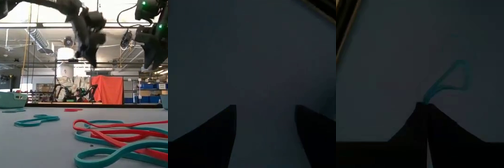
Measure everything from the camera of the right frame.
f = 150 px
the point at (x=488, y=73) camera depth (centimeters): 27.4
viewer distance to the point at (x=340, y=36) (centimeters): 25.8
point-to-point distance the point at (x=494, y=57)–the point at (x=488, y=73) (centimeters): 3.1
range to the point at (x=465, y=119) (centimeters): 26.9
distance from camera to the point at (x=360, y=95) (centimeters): 26.1
